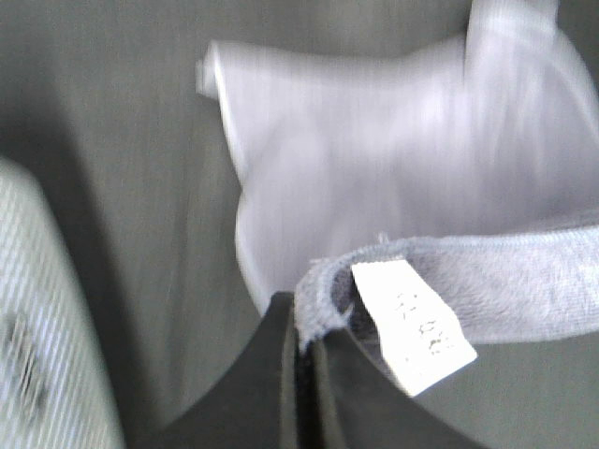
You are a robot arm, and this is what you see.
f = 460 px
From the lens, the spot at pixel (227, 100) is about 40.9 centimetres away.
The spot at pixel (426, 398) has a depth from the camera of 35.9 centimetres.
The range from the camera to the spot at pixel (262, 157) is 39.8 centimetres.
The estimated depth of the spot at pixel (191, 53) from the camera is 41.9 centimetres.
